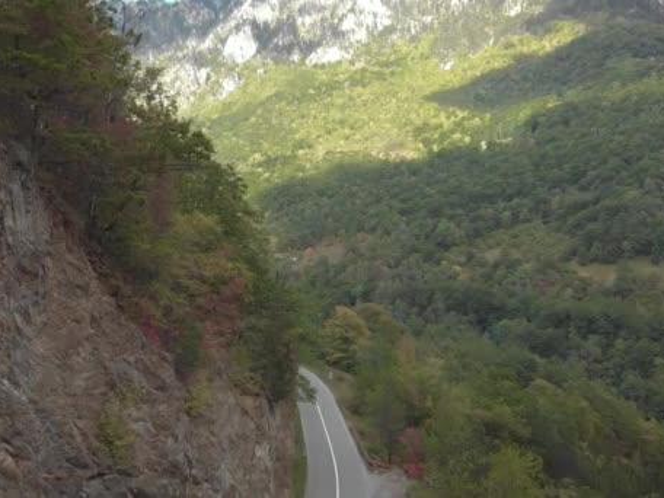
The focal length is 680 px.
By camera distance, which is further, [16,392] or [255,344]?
[255,344]

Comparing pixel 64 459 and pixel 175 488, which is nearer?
pixel 64 459

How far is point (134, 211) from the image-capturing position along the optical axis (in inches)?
665

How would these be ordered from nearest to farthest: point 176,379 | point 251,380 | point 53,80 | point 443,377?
point 53,80 < point 176,379 < point 251,380 < point 443,377

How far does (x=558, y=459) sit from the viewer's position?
45107mm

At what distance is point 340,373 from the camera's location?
63.2m

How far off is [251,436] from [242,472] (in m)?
1.89

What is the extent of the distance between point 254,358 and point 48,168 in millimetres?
11785

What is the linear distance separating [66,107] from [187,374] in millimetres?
7590

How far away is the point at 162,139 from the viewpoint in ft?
56.4

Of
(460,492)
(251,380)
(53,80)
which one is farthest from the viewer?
(460,492)

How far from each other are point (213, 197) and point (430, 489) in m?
17.9

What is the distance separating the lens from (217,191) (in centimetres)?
2836

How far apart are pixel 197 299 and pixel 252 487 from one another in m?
6.16

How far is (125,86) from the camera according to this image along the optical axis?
1437 cm

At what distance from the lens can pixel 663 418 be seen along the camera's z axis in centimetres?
7975

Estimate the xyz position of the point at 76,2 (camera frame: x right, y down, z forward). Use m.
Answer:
(-5.33, -5.14, 13.85)

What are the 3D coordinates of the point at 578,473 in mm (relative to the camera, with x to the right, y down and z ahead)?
(16048, 14668, 44919)

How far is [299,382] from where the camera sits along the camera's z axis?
34.0 meters

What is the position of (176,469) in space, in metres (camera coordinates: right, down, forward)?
(-3.45, 4.91, 14.89)

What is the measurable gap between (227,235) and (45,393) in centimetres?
1632

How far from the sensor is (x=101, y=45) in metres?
14.0
